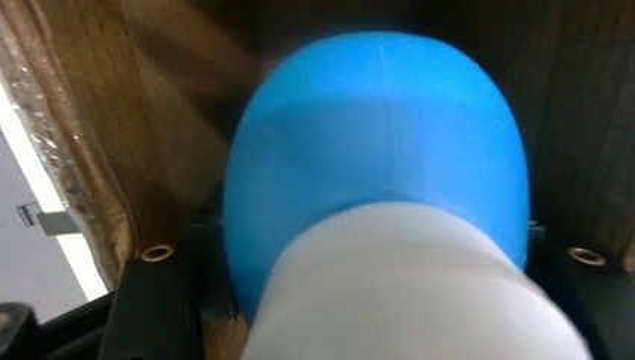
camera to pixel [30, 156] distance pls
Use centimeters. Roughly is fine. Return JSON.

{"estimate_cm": 25}

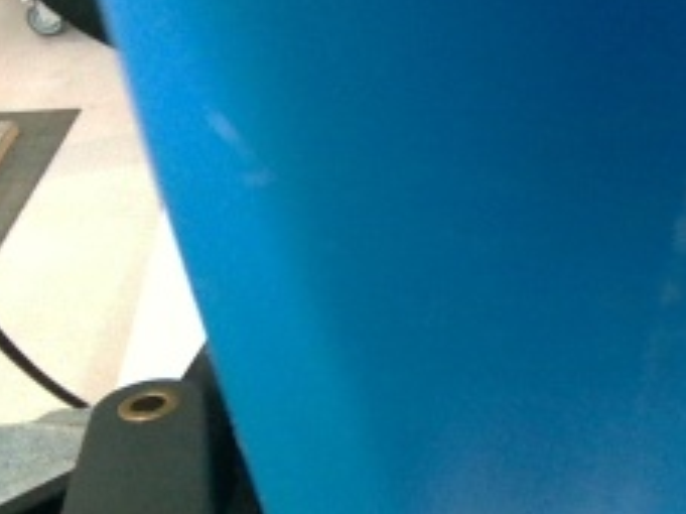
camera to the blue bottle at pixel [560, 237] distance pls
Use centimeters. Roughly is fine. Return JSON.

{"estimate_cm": 4}

